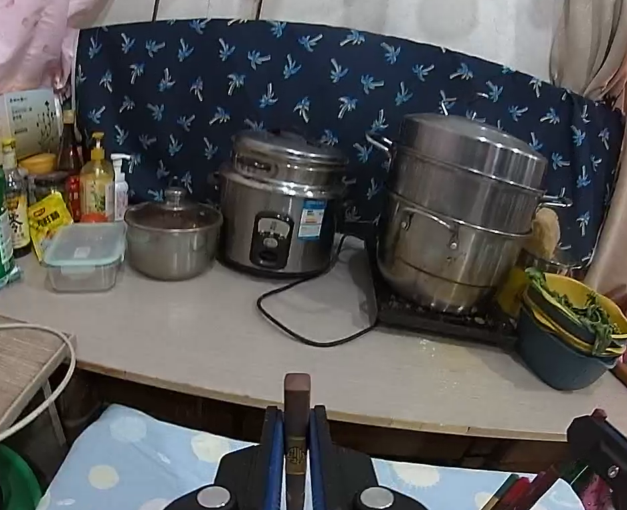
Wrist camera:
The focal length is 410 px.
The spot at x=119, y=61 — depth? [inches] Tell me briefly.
35.0 inches, roughly.
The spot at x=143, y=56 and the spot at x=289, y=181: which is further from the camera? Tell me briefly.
The spot at x=143, y=56 is further.
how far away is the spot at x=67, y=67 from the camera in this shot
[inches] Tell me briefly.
Estimated at 34.2 inches.
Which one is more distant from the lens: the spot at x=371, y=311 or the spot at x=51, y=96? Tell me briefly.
Looks like the spot at x=51, y=96.
